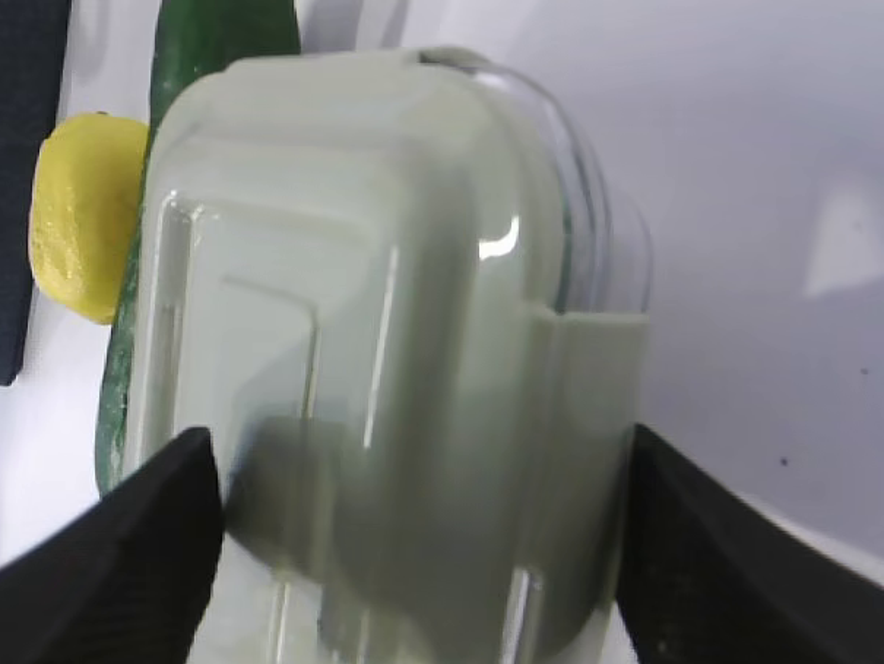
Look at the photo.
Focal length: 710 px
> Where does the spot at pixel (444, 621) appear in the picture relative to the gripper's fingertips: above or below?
below
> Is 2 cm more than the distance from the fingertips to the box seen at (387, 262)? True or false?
false
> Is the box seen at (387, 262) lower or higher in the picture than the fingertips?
higher
